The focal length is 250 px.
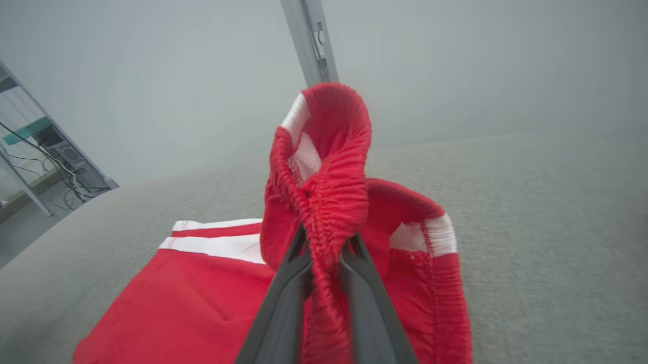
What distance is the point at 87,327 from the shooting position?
220mm

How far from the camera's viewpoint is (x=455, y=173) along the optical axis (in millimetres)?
254

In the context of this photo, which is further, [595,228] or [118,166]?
[118,166]

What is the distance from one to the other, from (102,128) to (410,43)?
994 millimetres

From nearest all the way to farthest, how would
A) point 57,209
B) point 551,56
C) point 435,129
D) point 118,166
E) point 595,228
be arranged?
1. point 595,228
2. point 551,56
3. point 435,129
4. point 118,166
5. point 57,209

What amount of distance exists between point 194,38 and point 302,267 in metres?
0.685

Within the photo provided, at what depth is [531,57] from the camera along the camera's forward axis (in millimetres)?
436

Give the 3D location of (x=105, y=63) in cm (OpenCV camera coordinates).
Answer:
(-60.0, -37.4, 65.4)

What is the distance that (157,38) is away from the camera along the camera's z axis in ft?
1.893

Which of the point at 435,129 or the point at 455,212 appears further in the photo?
the point at 435,129

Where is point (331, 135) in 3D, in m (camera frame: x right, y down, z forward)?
(0.003, -0.031, 0.120)

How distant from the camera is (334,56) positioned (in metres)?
0.528

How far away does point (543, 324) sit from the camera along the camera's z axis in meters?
0.132

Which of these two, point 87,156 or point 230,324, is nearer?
point 230,324

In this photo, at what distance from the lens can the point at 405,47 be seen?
1.583 feet

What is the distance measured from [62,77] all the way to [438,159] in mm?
1078

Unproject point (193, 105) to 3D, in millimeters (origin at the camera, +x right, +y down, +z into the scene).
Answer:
(-363, -261, 683)

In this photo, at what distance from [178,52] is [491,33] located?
0.668m

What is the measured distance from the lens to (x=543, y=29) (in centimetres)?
40.5

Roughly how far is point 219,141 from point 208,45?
0.258m

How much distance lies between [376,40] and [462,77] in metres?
0.184

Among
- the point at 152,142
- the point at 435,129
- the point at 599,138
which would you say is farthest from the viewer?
the point at 152,142

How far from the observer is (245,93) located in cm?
62.2
